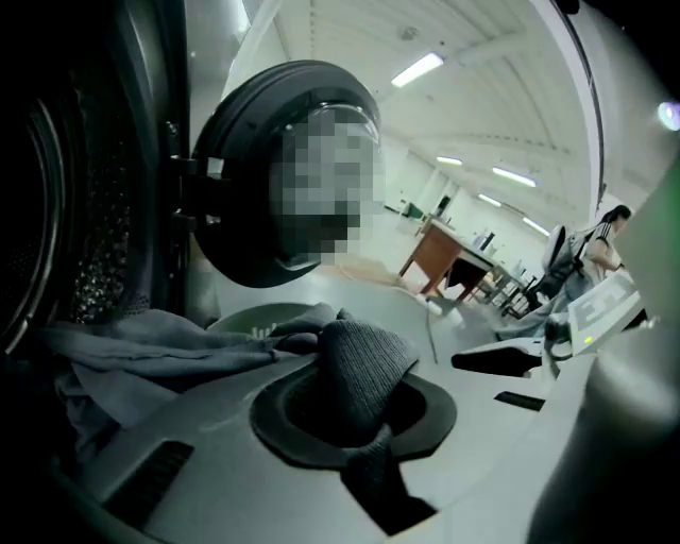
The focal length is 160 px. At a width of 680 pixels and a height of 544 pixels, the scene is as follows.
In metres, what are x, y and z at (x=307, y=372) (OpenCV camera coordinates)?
(-0.021, 0.056, 0.079)

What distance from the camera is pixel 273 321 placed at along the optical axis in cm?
29.2

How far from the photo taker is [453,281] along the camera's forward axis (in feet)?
4.152

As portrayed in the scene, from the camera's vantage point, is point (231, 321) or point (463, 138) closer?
point (231, 321)

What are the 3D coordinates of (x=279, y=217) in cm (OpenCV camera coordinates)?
(-8.1, -6.7, 18.6)

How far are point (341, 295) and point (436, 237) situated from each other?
85.8 centimetres

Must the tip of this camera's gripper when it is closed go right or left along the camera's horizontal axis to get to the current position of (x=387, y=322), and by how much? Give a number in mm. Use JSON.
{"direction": "right", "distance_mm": 196}

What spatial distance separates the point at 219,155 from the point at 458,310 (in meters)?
1.552

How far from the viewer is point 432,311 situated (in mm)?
939

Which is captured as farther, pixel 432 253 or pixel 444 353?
pixel 432 253

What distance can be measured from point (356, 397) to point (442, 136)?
5.569 meters

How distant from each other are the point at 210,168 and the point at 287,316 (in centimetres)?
26.5

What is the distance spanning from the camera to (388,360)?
82 millimetres

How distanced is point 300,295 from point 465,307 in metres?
1.458

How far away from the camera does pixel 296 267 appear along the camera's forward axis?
281 millimetres

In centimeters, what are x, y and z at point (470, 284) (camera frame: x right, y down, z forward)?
(112.9, 12.1, 123.9)

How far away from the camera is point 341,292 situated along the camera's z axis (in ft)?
2.739

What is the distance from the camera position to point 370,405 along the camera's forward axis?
0.068 m

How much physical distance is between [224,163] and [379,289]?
0.943m

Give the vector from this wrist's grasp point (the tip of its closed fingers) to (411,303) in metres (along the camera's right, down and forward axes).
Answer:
(0.405, 0.148, 0.834)

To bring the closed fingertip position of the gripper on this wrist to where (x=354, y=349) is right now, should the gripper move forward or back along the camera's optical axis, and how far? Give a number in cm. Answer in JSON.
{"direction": "back", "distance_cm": 2.4}

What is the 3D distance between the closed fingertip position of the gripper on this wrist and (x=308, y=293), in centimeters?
66.4

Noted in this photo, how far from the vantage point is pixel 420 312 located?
887mm

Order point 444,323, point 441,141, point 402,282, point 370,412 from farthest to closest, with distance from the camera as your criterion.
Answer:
point 441,141, point 402,282, point 444,323, point 370,412

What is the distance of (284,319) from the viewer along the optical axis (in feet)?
0.985

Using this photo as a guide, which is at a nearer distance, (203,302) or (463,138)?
(203,302)

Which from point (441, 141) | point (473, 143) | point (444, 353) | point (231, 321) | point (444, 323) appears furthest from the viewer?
point (441, 141)
